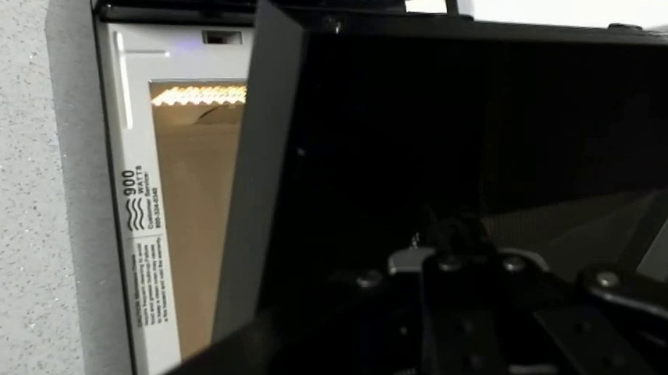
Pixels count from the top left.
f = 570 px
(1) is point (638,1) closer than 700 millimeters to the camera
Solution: Yes.
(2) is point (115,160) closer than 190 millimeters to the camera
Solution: No.
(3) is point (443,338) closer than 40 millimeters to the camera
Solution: No.
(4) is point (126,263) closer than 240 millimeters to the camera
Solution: No.
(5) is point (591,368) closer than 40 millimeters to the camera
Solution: No.
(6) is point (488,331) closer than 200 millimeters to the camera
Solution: Yes.
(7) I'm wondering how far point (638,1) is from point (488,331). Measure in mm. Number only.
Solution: 311
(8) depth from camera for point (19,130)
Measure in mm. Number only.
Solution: 753
